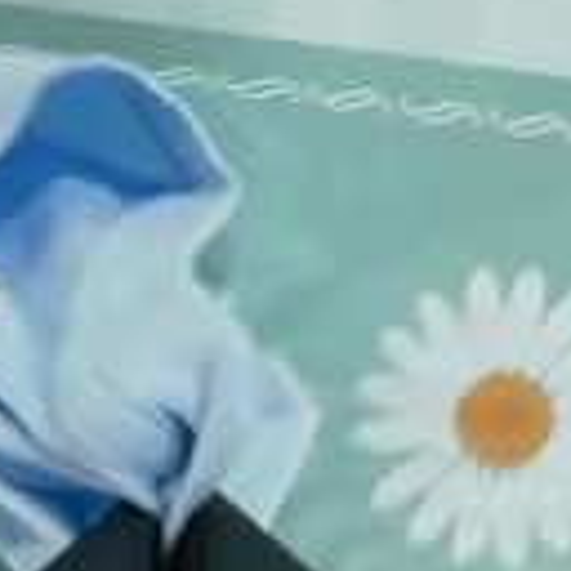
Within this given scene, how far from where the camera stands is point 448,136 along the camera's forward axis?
41.1 cm

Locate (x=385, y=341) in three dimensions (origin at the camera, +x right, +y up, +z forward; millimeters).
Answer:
(40, -23, 422)

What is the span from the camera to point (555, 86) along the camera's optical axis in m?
0.409

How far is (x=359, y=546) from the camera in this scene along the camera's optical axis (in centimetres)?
43.5

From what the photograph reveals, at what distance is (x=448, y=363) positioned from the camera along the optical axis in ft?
1.387

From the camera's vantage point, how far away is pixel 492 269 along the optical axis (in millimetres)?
417

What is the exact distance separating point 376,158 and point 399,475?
0.131 meters

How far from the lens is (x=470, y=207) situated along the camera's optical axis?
41.4 cm

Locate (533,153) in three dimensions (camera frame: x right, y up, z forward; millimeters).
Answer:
(95, 51, 412)

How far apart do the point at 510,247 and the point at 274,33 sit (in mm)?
126

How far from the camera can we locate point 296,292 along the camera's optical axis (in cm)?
42.0

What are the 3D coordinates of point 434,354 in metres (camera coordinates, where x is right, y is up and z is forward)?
(0.060, -0.028, 0.422)

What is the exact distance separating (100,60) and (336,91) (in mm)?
96

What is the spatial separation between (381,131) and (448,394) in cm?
11.0

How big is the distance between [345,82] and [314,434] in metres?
0.144

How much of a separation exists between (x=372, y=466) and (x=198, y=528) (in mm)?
268

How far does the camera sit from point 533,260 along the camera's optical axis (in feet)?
1.367

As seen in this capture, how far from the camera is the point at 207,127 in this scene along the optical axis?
1.353 feet
